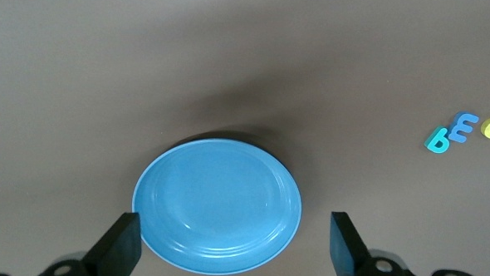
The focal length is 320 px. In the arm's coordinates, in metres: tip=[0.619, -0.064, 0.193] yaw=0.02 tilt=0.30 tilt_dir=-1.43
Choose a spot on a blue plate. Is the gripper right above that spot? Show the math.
Blue plate: at (216, 201)
Going straight down, the gripper lands at: (239, 84)
Error right in the image ≈ -0.034 m
Error up in the image ≈ -0.148 m
Image right, in the arm's axes = (cos(yaw), sin(yaw)) = (cos(0.02), sin(0.02)) = (1.000, 0.020)
Image up, in the arm's axes = (-sin(yaw), cos(yaw)) = (-0.020, 1.000)
Move = error right × image right + error up × image up = -0.034 × (1.000, 0.020) + (-0.148) × (-0.020, 1.000) = (-0.031, -0.149) m
Target = tip + move = (0.619, -0.064) + (-0.031, -0.149) = (0.588, -0.213) m
Length of the move = √((-0.031)² + (-0.149)²) = 0.152 m
Lined up (within 0.02 m)? 0.152 ≥ 0.02, so no
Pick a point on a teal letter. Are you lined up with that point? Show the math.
Teal letter: at (438, 143)
Going straight down, the gripper lands at: (239, 84)
Error right in the image ≈ 0.237 m
Error up in the image ≈ -0.085 m
Image right, in the arm's axes = (cos(yaw), sin(yaw)) = (cos(0.02), sin(0.02)) = (1.000, 0.020)
Image up, in the arm's axes = (-sin(yaw), cos(yaw)) = (-0.020, 1.000)
Move = error right × image right + error up × image up = 0.237 × (1.000, 0.020) + (-0.085) × (-0.020, 1.000) = (0.239, -0.080) m
Target = tip + move = (0.619, -0.064) + (0.239, -0.080) = (0.858, -0.144) m
Length of the move = √(0.239² + (-0.080)²) = 0.252 m
Lined up (within 0.02 m)? 0.252 ≥ 0.02, so no
